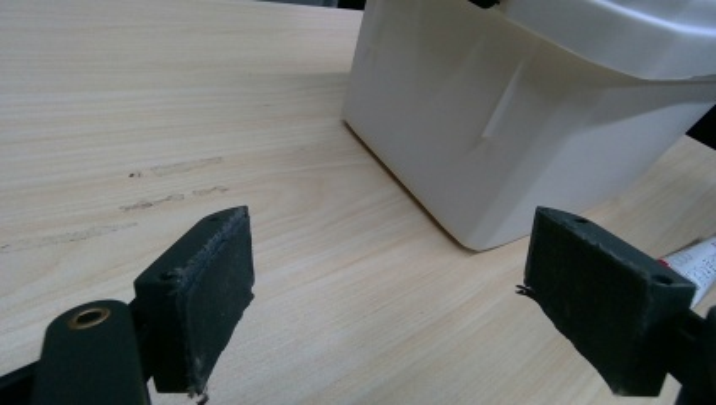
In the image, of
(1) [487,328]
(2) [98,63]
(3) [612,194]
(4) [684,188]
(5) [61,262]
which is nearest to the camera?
(5) [61,262]

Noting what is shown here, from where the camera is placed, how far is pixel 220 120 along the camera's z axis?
0.261 m

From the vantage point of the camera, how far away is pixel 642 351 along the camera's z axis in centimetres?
6.8

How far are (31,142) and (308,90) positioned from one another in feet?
0.649

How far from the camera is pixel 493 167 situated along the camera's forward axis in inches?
7.71

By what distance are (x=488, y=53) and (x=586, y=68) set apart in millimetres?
47

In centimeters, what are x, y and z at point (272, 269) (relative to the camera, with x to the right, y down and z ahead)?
(-4.2, 3.4, 18.2)

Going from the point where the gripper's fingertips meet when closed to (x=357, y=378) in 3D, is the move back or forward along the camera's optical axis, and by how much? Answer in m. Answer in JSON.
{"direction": "forward", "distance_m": 0.041}

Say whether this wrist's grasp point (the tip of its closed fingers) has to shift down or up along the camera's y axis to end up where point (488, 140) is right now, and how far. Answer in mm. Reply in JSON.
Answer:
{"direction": "up", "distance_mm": 39}

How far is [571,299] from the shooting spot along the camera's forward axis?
8.4cm

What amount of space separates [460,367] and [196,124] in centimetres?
22.1

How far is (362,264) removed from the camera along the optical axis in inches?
7.83

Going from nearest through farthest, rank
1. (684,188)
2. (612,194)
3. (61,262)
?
1. (61,262)
2. (612,194)
3. (684,188)

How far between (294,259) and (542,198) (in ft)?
0.486

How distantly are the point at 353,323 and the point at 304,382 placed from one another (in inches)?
1.39

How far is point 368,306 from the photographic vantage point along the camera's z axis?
0.180 metres

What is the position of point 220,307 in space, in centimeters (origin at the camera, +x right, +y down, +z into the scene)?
(-2.9, 2.3, 7.8)

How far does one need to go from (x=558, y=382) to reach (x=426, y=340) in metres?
0.067

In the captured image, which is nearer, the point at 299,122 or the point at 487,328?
the point at 487,328

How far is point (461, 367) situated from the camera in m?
0.169

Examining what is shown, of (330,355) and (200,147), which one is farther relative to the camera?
(200,147)

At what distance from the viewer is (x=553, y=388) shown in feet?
0.562

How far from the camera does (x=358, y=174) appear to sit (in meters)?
0.256

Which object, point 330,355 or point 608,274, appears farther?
point 330,355

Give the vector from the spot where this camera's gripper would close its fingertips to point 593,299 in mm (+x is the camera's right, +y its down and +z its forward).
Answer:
(41, 14, -34)

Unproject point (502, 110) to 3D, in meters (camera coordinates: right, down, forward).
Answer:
(0.073, -0.046, 0.183)

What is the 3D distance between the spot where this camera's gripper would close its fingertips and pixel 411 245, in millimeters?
111
